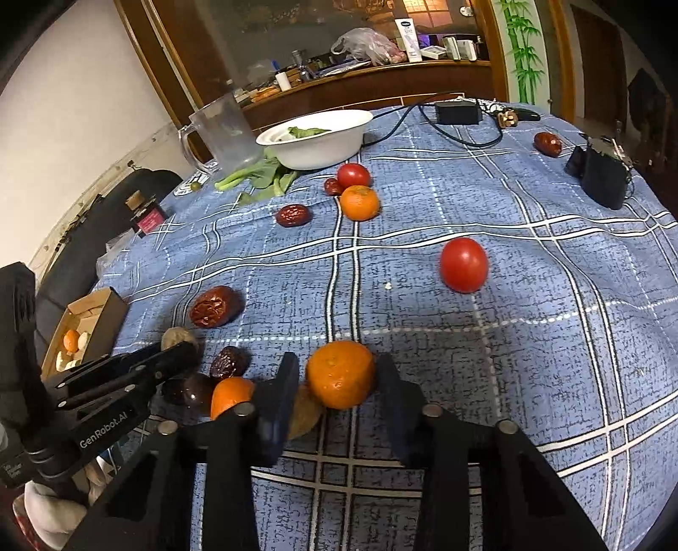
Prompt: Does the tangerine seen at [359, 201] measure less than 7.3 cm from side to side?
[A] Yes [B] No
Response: [A] Yes

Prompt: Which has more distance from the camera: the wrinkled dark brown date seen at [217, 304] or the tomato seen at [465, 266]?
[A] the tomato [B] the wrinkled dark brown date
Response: [B] the wrinkled dark brown date

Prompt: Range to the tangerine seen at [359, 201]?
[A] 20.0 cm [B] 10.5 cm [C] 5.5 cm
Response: [A] 20.0 cm

